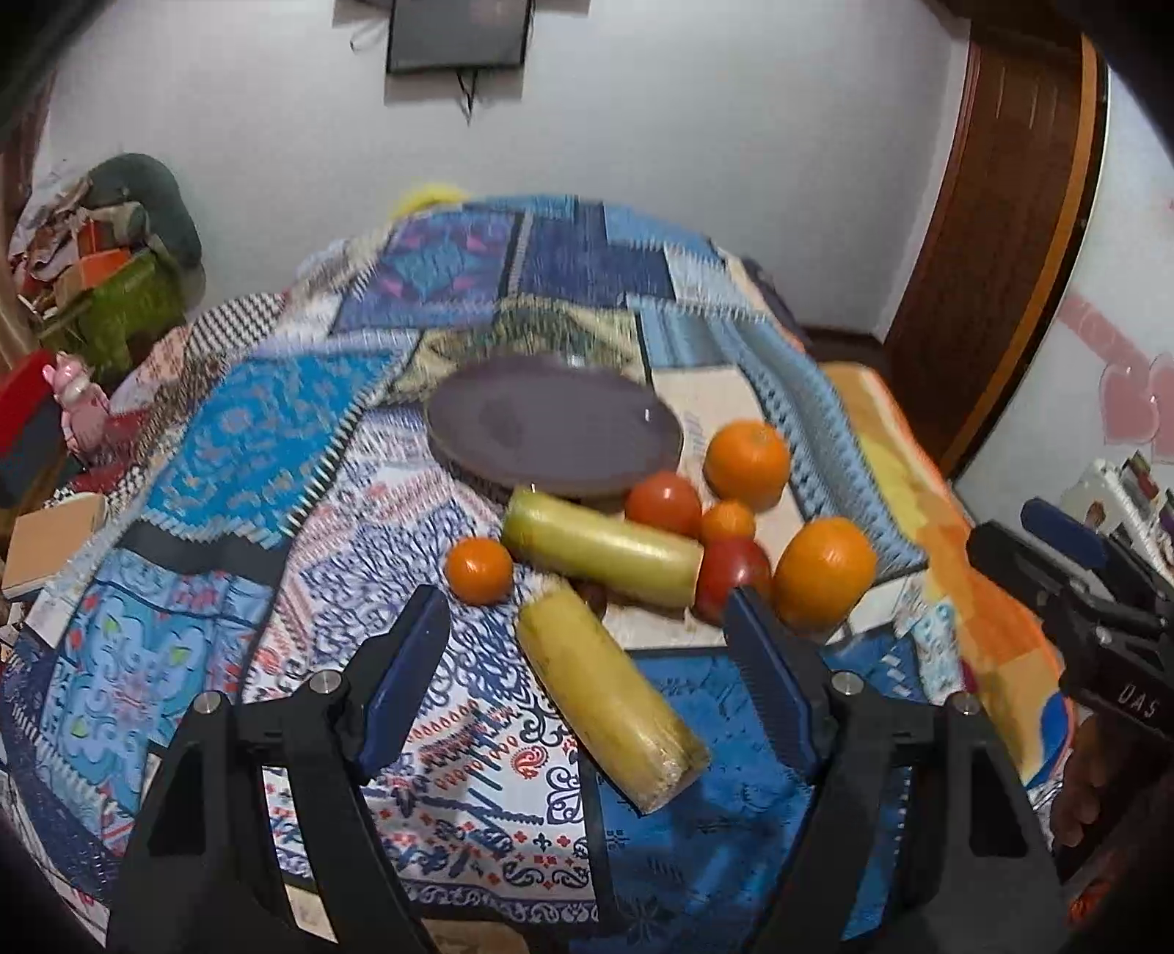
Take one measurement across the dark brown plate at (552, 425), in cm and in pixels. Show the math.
Real size: about 19.2 cm
Edges: (428, 402), (680, 448)
Size in the image = sqrt((680 - 428)^2 + (448 - 402)^2) = 256 px
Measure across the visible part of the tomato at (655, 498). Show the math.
Real size: about 4.3 cm
Edges: (630, 491), (701, 511)
Size in the image = sqrt((701 - 630)^2 + (511 - 491)^2) = 74 px
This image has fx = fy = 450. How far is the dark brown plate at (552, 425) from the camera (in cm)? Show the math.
Distance = focal length * real size / size in the image = 450 * 19.2 / 256 = 33.8 cm
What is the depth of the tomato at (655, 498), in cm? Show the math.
Distance = focal length * real size / size in the image = 450 * 4.3 / 74 = 26.1 cm
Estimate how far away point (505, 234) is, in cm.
55.5
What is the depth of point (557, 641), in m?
0.182
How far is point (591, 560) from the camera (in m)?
0.228
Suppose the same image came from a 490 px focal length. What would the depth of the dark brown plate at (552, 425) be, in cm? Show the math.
Distance = focal length * real size / size in the image = 490 * 19.2 / 256 = 36.8 cm
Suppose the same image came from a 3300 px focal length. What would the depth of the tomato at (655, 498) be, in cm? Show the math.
Distance = focal length * real size / size in the image = 3300 * 4.3 / 74 = 191.8 cm
